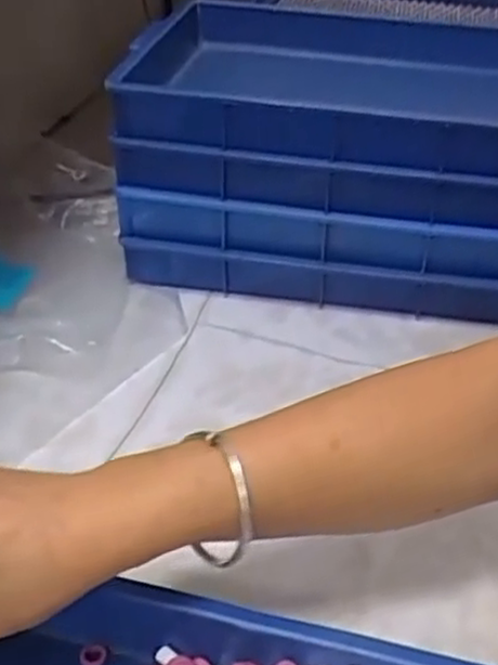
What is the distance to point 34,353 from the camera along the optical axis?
59.0 centimetres

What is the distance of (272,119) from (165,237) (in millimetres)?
135

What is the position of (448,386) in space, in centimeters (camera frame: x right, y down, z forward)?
(9.6, 2.6, 38.1)

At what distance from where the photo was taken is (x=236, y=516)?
13.73 inches

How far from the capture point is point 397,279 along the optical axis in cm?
64.3

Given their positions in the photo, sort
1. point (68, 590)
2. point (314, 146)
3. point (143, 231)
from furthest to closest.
1. point (143, 231)
2. point (314, 146)
3. point (68, 590)

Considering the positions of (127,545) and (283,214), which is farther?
(283,214)

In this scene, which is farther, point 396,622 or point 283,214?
point 283,214

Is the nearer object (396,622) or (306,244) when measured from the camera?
(396,622)

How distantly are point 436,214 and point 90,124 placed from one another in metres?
0.599

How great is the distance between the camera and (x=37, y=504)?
1.106 ft

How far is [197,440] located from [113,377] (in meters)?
0.233

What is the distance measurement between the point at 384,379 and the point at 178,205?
12.00 inches

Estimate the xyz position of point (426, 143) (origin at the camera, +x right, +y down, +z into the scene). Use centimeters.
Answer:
(12.7, -13.5, 58.0)

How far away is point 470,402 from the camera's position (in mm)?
376

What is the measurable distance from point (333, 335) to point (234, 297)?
9.6 centimetres

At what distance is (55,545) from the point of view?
0.328 m

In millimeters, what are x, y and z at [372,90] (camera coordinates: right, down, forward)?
(126, -243, 826)

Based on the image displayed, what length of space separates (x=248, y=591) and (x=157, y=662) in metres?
0.068

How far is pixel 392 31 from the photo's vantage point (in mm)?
822

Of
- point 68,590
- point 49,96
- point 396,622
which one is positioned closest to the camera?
point 68,590

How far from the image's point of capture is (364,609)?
16.79 inches

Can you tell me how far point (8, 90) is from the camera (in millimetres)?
1004
